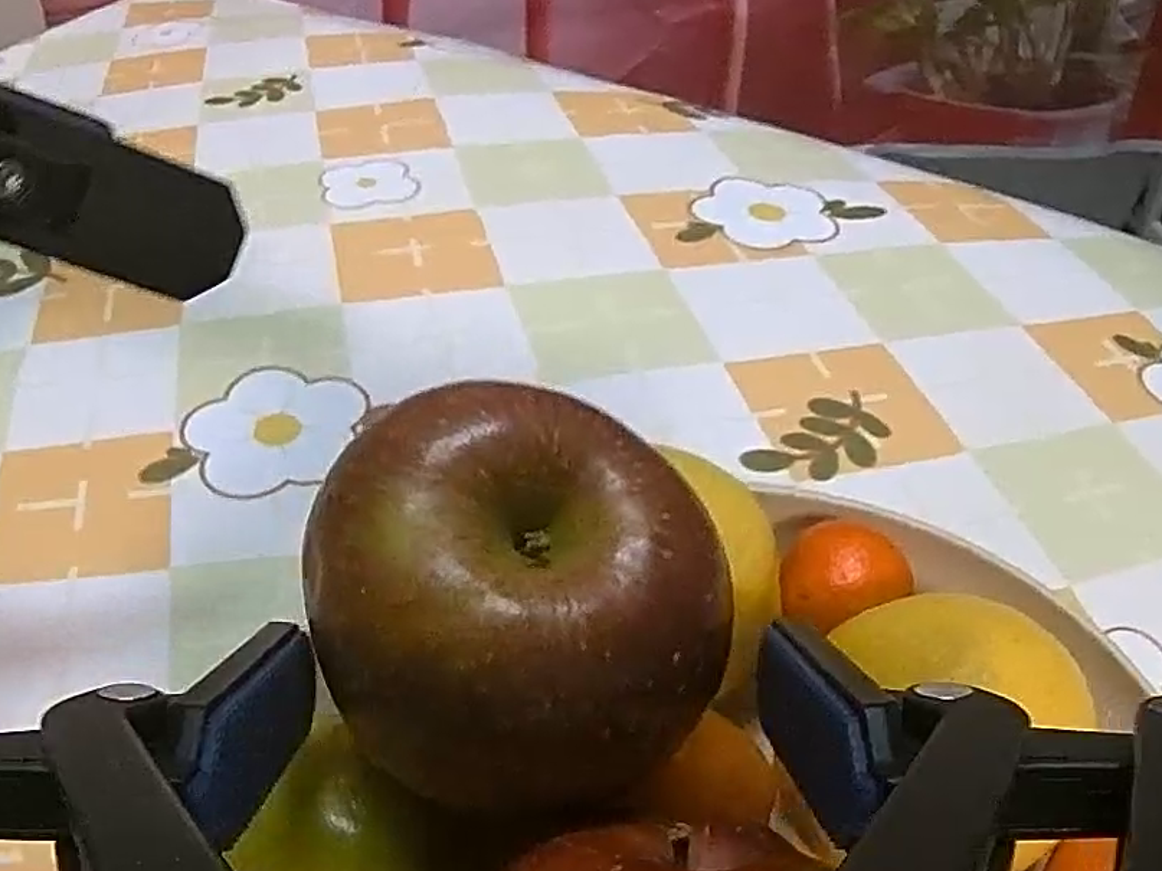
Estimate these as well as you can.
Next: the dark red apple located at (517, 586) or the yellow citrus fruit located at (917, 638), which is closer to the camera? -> The dark red apple.
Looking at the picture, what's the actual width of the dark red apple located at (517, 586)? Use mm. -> 53 millimetres.
